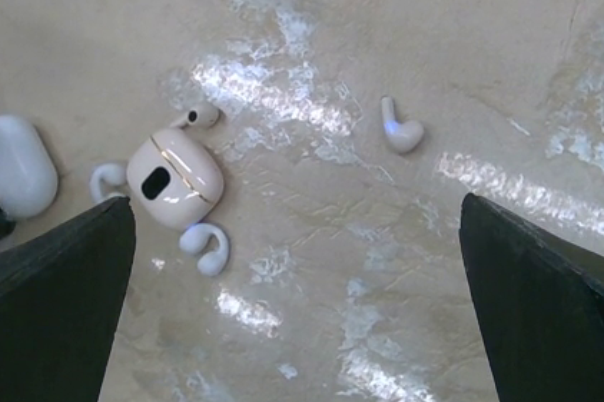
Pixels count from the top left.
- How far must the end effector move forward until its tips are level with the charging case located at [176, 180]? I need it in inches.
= 3.5
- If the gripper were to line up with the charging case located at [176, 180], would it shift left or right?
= left
